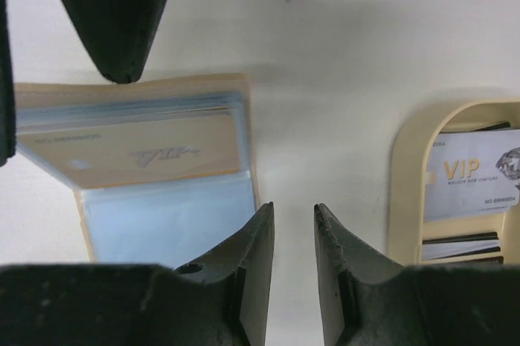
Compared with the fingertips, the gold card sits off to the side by 10 centimeters to the left.
